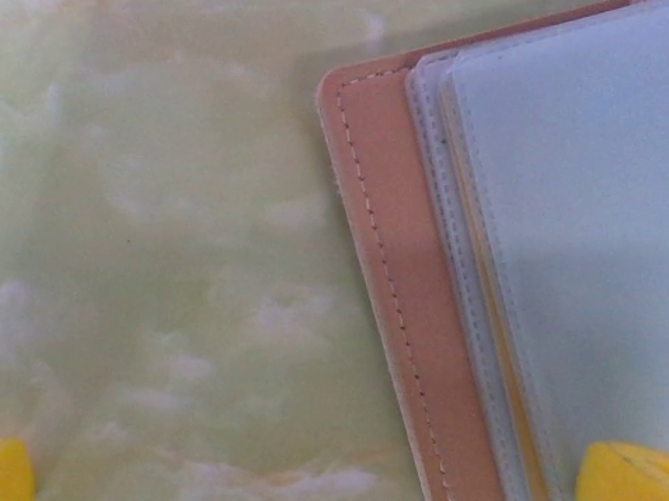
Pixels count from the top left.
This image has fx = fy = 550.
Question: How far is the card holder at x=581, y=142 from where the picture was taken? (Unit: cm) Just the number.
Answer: 9.2

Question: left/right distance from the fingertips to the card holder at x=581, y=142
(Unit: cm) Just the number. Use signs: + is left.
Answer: -4.6

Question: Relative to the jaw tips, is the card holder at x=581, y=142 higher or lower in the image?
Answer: higher

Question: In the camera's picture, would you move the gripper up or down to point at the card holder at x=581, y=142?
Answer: up

